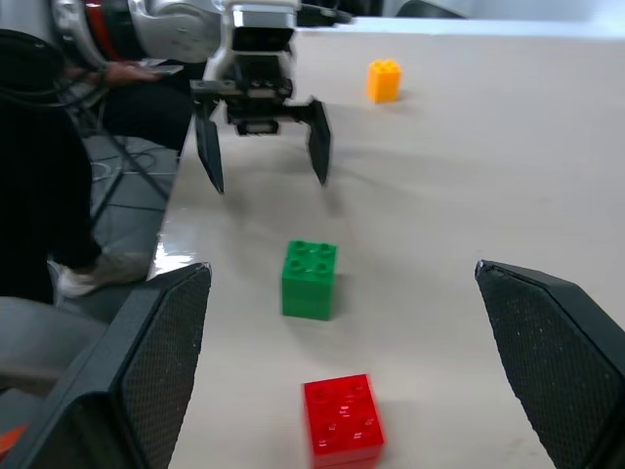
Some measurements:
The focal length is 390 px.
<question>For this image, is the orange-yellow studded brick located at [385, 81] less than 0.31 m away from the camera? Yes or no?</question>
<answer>No.</answer>
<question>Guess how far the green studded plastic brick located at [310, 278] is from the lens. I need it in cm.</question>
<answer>I'd estimate 21.4 cm.</answer>
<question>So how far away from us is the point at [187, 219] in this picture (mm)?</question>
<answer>It's 303 mm away.</answer>
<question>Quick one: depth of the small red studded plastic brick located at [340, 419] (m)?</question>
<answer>Looks like 0.158 m.</answer>
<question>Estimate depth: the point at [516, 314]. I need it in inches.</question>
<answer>The camera is 3.3 in from the point at [516, 314].</answer>
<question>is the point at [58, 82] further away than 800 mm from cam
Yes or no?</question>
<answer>No.</answer>
